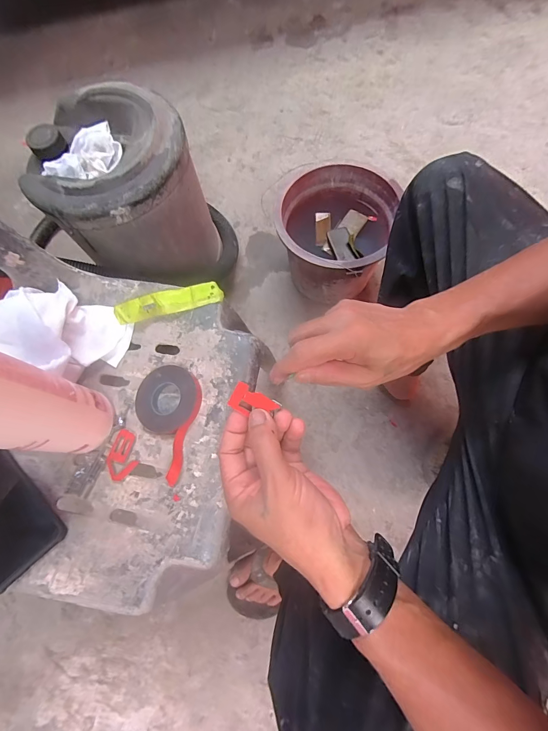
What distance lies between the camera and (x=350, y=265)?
25.46 inches

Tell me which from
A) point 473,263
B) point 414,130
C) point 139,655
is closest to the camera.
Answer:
point 473,263

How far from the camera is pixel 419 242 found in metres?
0.453

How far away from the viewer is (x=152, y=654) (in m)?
0.647

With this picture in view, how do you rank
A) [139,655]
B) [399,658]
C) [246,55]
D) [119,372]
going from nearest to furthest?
[399,658] < [119,372] < [139,655] < [246,55]

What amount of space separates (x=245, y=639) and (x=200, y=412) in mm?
536

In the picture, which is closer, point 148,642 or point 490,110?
point 148,642

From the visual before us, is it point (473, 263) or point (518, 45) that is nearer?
point (473, 263)

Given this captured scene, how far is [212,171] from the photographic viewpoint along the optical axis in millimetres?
1012

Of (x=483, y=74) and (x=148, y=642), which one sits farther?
(x=483, y=74)

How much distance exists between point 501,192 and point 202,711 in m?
0.974

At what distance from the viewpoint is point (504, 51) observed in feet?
3.546

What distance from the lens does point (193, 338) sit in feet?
1.397

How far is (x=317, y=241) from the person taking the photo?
0.775 m

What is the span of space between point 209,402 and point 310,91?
3.838ft

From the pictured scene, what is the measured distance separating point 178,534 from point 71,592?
11.7 centimetres

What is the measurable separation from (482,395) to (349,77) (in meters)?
1.204

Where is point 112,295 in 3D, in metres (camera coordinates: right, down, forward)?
(-0.220, -0.095, 0.448)

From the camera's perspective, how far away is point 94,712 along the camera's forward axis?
62.0cm

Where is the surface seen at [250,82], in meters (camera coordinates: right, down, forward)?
(-0.077, -0.940, 1.096)

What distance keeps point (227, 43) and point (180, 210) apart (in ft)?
3.255

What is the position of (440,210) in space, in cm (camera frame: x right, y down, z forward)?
(21.0, -19.6, 41.7)

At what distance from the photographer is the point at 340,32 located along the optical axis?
115.1 cm
